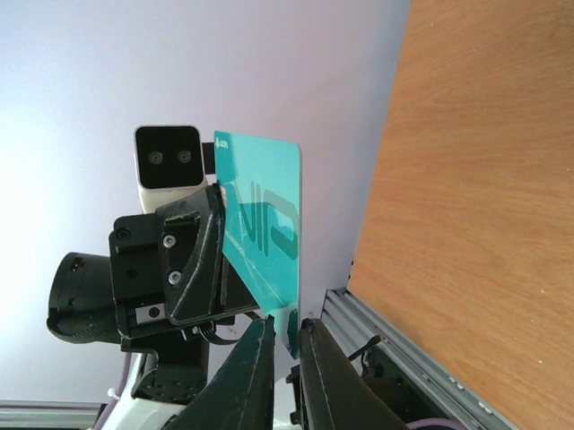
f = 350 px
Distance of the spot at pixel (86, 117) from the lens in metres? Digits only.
0.597
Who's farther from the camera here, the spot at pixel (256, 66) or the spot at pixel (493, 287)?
spot at pixel (256, 66)
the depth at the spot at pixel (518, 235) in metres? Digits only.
0.347
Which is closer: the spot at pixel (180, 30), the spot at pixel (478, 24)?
spot at pixel (478, 24)
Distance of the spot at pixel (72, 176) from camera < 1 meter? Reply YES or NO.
YES
